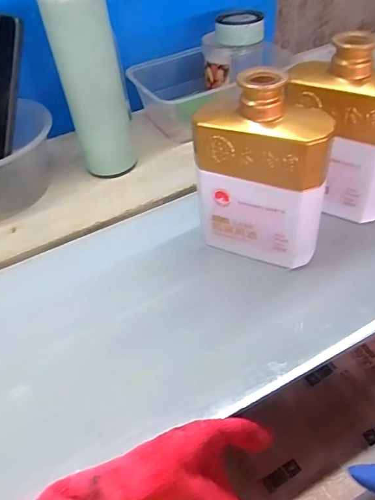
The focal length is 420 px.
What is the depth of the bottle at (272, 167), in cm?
36.4
